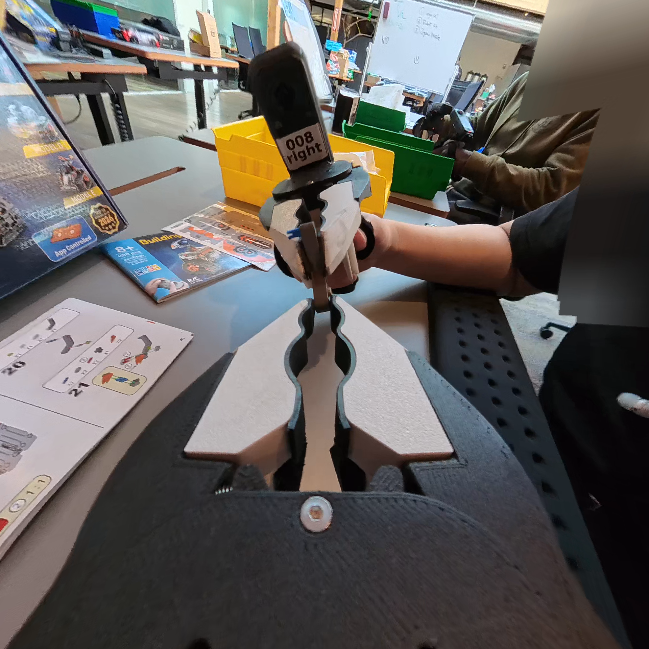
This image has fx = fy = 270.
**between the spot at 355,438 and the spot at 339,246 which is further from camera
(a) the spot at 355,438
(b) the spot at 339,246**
b

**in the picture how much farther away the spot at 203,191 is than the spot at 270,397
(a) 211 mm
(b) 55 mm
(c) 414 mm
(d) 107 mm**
c

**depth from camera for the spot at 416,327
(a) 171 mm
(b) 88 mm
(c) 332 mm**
c

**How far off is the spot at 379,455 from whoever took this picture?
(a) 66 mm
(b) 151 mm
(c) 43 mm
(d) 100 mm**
a

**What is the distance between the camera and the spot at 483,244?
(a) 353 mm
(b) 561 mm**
a

